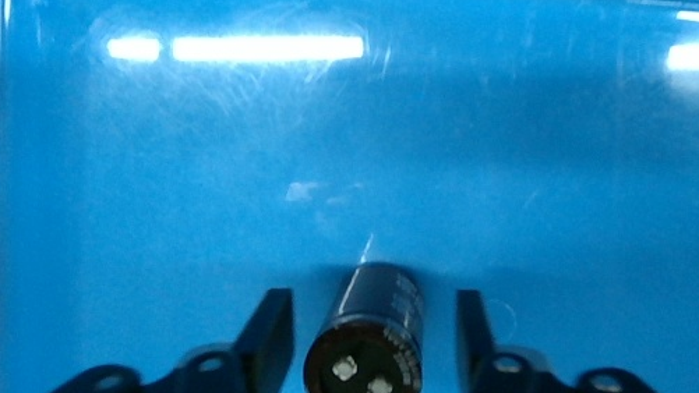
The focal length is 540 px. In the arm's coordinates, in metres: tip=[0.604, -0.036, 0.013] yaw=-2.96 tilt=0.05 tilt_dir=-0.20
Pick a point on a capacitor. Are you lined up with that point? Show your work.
Capacitor: at (363, 375)
Where the gripper would land: (372, 338)
Error right in the picture ≈ 0.002 m
Error up in the picture ≈ 0.007 m (measured in the arm's xy plane; from this camera angle, the point appears below the landing spot)
Picture right, in the arm's axes = (cos(yaw), sin(yaw)) = (cos(-2.96), sin(-2.96)) = (-0.984, -0.181)
Picture up, in the arm's axes = (-sin(yaw), cos(yaw)) = (0.181, -0.984)
Move = error right × picture right + error up × picture up = 0.002 × (-0.984, -0.181) + 0.007 × (0.181, -0.984) = (-0.001, -0.007) m
Target = tip + move = (0.604, -0.036) + (-0.001, -0.007) = (0.603, -0.043) m
Distance to move = √((-0.001)² + (-0.007)²) = 0.007 m
Lined up (within 0.02 m)? 0.007 < 0.02, so yes
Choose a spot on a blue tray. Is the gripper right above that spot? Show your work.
Blue tray: at (244, 78)
Where the gripper would land: (372, 338)
Error right in the picture ≈ -0.041 m
Error up in the picture ≈ 0.080 m
Picture right, in the arm's axes = (cos(yaw), sin(yaw)) = (cos(-2.96), sin(-2.96)) = (-0.984, -0.181)
Picture up, in the arm's axes = (-sin(yaw), cos(yaw)) = (0.181, -0.984)
Move = error right × picture right + error up × picture up = -0.041 × (-0.984, -0.181) + 0.080 × (0.181, -0.984) = (0.055, -0.071) m
Target = tip + move = (0.604, -0.036) + (0.055, -0.071) = (0.659, -0.107) m
Distance to move = √(0.055² + (-0.071)²) = 0.090 m
Lined up (within 0.02 m)? 0.090 ≥ 0.02, so no
